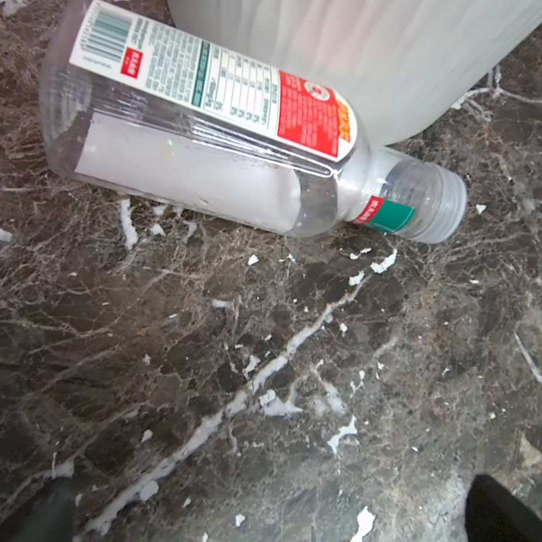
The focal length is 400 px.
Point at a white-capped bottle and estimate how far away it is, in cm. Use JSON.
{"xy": [173, 121], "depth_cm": 15.5}
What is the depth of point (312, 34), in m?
0.177
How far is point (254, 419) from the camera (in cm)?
19.2
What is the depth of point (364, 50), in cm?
17.7
